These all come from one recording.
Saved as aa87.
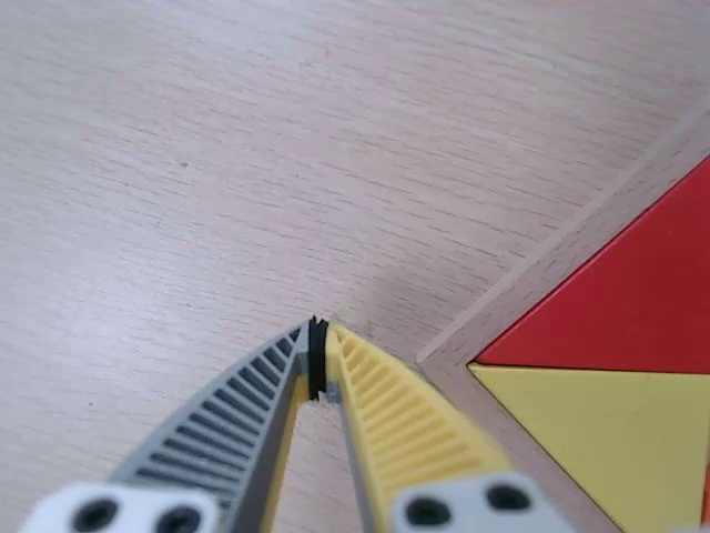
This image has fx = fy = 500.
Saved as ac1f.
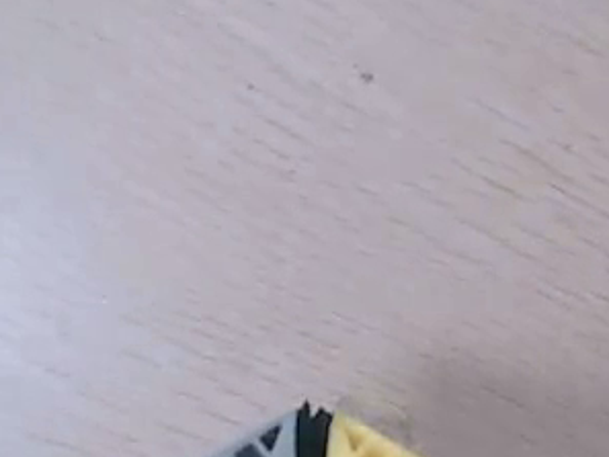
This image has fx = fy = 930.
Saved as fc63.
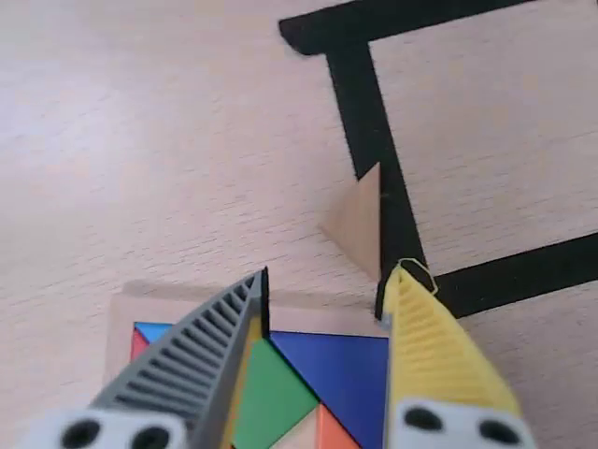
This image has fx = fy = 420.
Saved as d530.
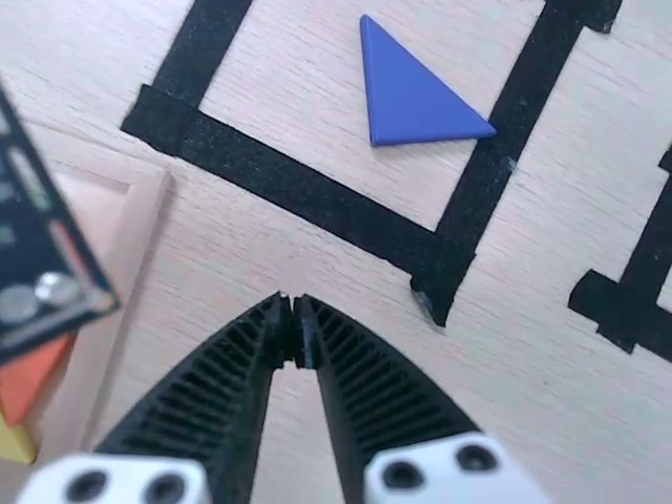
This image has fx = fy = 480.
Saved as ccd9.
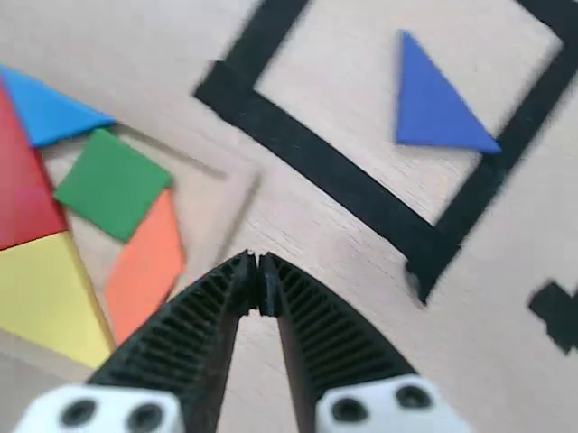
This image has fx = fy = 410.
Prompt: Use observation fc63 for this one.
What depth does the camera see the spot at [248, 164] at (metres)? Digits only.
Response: 0.176

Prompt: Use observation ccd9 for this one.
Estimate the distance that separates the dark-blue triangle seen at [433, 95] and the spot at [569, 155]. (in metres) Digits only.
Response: 0.076

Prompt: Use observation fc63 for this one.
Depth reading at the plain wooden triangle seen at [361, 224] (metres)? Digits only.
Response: 0.174

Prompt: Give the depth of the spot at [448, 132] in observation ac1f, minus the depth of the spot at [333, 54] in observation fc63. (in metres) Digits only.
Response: -0.033

